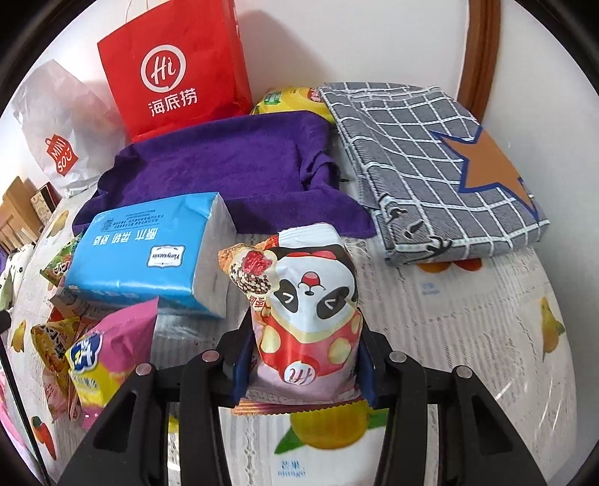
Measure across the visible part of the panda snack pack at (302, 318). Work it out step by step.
Actual size ≈ 4.2 cm
Edges: (253, 328), (357, 307)
Size in pixels = √((357 − 253)² + (328 − 307)²) = 106 px
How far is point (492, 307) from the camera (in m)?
0.154
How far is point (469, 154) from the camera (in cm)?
24.1
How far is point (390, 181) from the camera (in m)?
0.183
